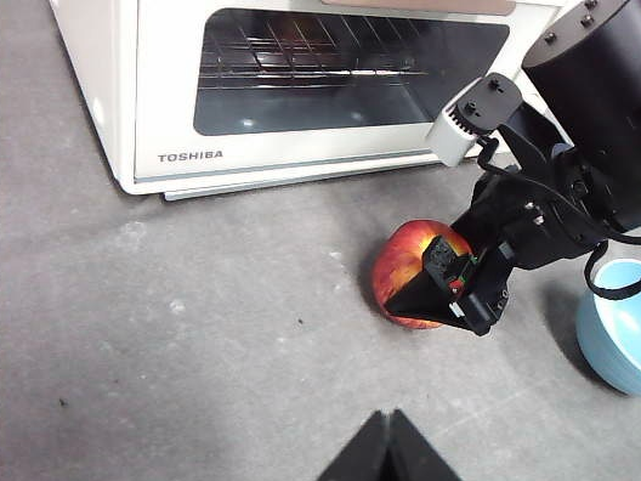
> What lateral correction lines the TCP up with the red apple?
0.6 centimeters right.
> Along the approach direction, how far must the gripper still advance to reach the red apple?
A) 39.8 centimeters
B) 25.2 centimeters
B)
